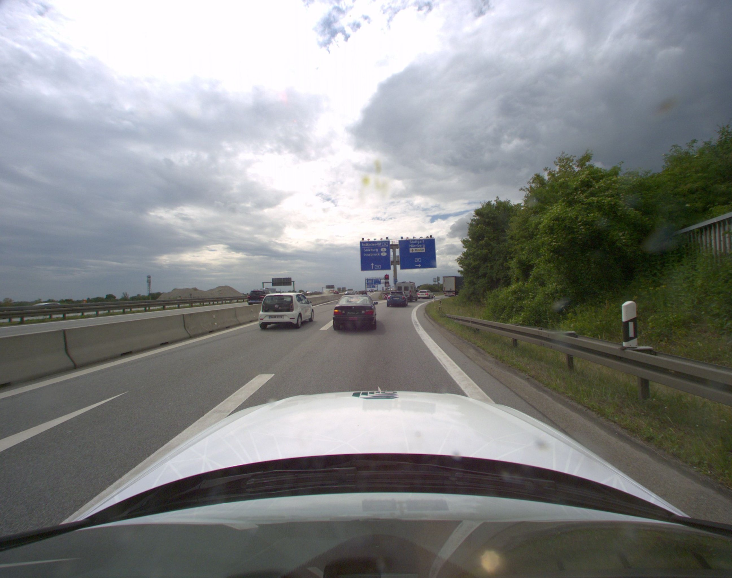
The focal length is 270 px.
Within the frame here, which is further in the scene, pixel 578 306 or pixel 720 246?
pixel 578 306

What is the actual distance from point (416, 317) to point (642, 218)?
9288 millimetres

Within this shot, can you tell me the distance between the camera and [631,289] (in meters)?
8.46

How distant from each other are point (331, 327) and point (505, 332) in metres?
6.71

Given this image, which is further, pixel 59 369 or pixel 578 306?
pixel 578 306

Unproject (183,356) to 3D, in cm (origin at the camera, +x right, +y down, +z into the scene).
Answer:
(-449, 164, 656)

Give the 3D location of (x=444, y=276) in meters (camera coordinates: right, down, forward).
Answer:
(14.69, -2.11, 55.04)

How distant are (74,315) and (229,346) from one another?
69.7 ft

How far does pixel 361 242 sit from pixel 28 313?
138ft

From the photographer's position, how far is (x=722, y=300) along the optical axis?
483cm

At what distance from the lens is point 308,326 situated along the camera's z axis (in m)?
11.8

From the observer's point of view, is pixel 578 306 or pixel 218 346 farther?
pixel 578 306

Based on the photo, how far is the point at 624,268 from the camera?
33.9 ft

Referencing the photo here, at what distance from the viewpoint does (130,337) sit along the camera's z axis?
23.6 ft

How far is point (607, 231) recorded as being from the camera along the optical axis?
8.70 m

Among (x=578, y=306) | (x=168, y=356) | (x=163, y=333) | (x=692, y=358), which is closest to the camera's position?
(x=692, y=358)

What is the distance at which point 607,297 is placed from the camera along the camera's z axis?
9160 millimetres

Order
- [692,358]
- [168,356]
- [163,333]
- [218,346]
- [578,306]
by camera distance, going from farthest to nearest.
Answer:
[578,306] → [163,333] → [218,346] → [168,356] → [692,358]

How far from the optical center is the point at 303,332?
10.1m

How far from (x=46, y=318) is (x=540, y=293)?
25.8 metres

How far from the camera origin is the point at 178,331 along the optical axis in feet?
29.2

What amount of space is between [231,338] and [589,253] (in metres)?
12.3

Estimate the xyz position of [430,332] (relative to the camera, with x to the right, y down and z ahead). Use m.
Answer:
(2.08, 1.57, 9.64)
